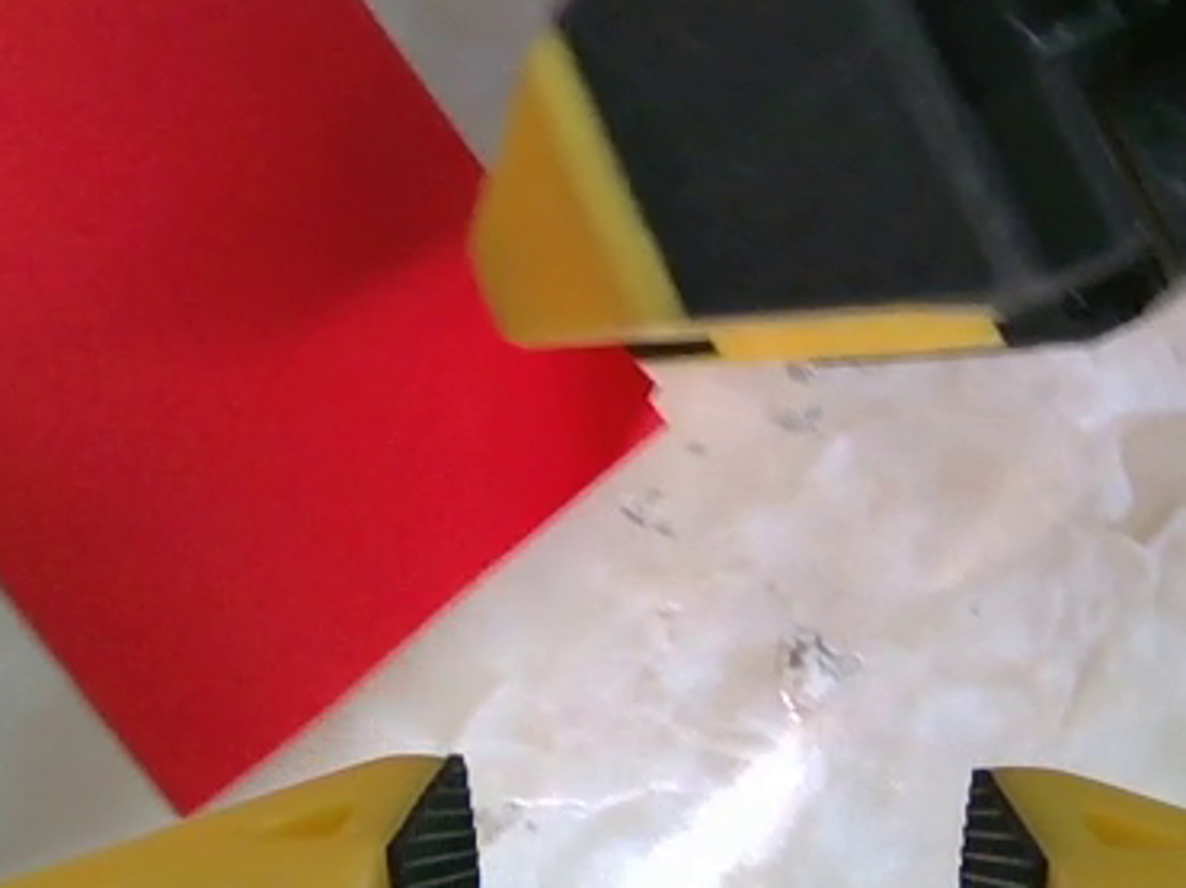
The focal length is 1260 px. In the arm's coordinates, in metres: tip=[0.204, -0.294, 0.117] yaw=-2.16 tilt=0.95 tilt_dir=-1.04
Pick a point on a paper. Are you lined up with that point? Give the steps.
Paper: at (62, 167)
Spot straight below the gripper: (331, 833)
Gap right in the image: about -0.051 m
Gap up in the image: about 0.091 m
Image right, in the arm's axes = (cos(yaw), sin(yaw)) = (cos(-2.16), sin(-2.16)) = (-0.556, -0.831)
Image up, in the arm's axes = (-sin(yaw), cos(yaw)) = (0.831, -0.556)
Move = gap right * image right + gap up * image up = -0.051 * (-0.556, -0.831) + 0.091 * (0.831, -0.556) = (0.104, -0.008) m
Goal = tip + move = (0.204, -0.294) + (0.104, -0.008) = (0.308, -0.302) m
Distance to move = sqrt(0.104^2 + (-0.008)^2) = 0.104 m
Lined up (within 0.02 m)? 0.104 >= 0.02, so no
